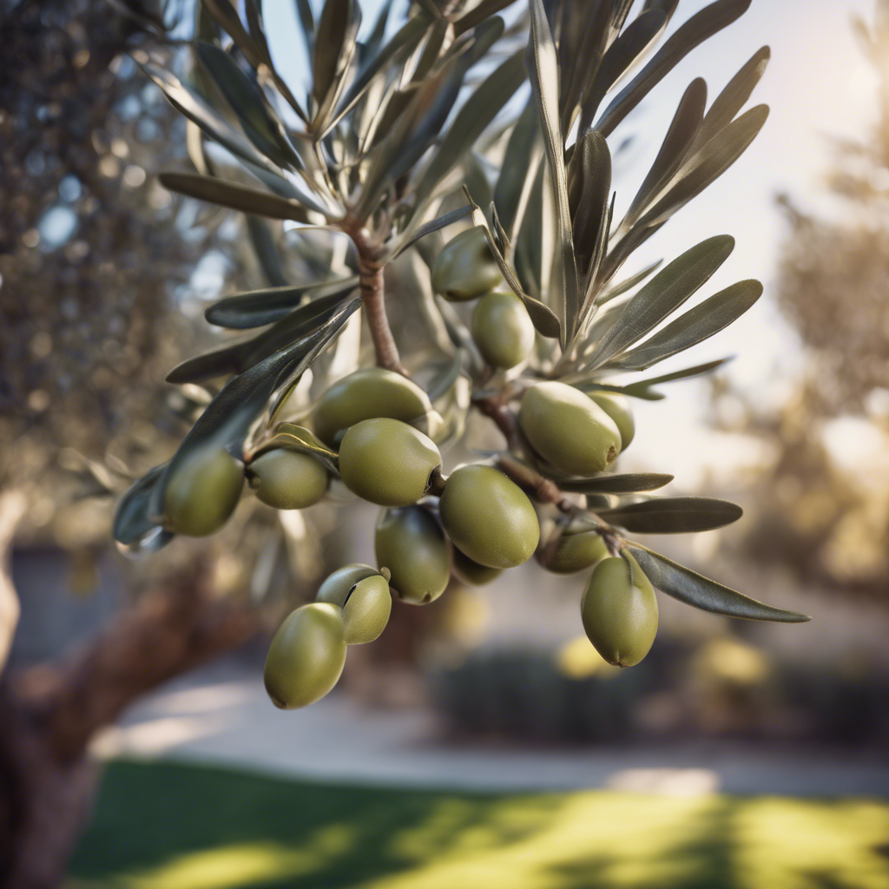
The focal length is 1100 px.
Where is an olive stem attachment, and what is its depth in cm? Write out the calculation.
Position in the image: (373, 296)
Endpoints: (354, 221), (397, 372)
Apparent span = √((397 − 354)² + (372 − 221)²) = 157 px
Real span ≈ 3.3 cm
Distance from the camera = focal length × real span ÷ apparent span = 1100 × 3.3 ÷ 157 = 23.1 cm
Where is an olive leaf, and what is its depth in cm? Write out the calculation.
Position in the image: (706, 591)
Endpoints: (629, 550), (809, 620)
Apparent span = √((809 − 629)² + (620 − 550)²) = 193 px
Real span ≈ 3.7 cm
Distance from the camera = focal length × real span ÷ apparent span = 1100 × 3.7 ÷ 193 = 21.1 cm
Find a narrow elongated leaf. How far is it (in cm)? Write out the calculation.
Position in the image: (249, 398)
Endpoints: (149, 506), (359, 299)
Apparent span = √((359 − 149)² + (506 − 299)²) = 295 px
Real span ≈ 5.6 cm
Distance from the camera = focal length × real span ÷ apparent span = 1100 × 5.6 ÷ 295 = 20.9 cm
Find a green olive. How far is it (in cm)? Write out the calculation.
Position in the image: (367, 401)
Endpoints: (312, 414), (420, 389)
Apparent span = √((420 − 312)² + (414 − 389)²) = 111 px
Real span ≈ 2.2 cm
Distance from the camera = focal length × real span ÷ apparent span = 1100 × 2.2 ÷ 111 = 21.8 cm
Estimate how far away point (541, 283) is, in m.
0.256
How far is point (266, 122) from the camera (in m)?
0.239
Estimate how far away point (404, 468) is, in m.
0.203
